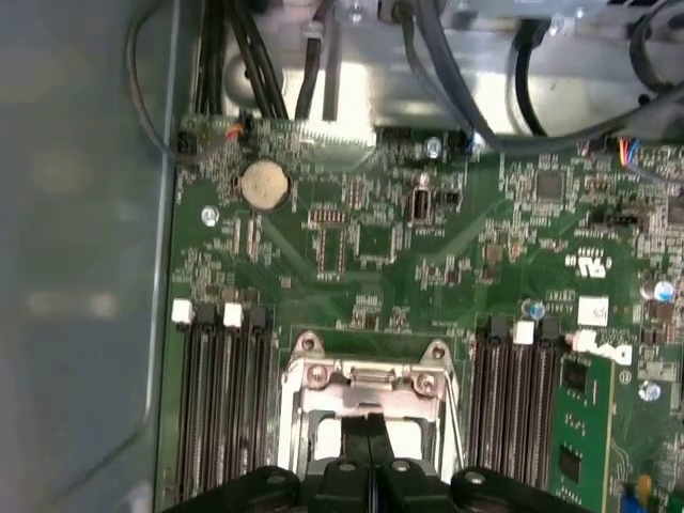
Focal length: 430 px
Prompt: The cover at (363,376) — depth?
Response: ~175 mm

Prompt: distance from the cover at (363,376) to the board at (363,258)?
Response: ~50 mm

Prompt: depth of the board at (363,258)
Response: ~183 mm

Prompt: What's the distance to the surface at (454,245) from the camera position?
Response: ~183 mm

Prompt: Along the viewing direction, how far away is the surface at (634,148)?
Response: ~164 mm

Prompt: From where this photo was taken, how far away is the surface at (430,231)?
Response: ~183 mm

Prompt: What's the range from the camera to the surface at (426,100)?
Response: ~198 mm

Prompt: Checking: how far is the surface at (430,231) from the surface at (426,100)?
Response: ~64 mm

